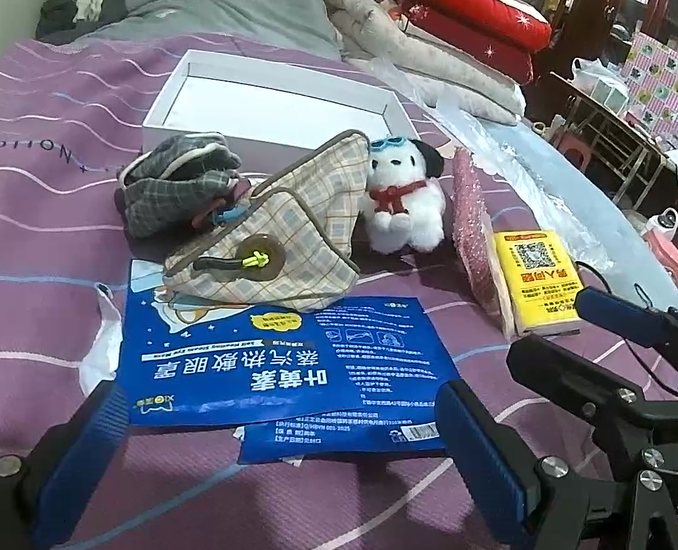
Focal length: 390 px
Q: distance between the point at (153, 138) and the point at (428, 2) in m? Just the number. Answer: 0.794
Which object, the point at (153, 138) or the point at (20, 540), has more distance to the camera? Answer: point at (153, 138)
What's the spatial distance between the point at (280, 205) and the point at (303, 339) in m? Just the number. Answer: 0.065
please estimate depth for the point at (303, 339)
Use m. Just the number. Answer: 0.178
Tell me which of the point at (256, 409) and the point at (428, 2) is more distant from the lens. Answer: point at (428, 2)
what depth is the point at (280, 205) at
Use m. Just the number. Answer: 0.187
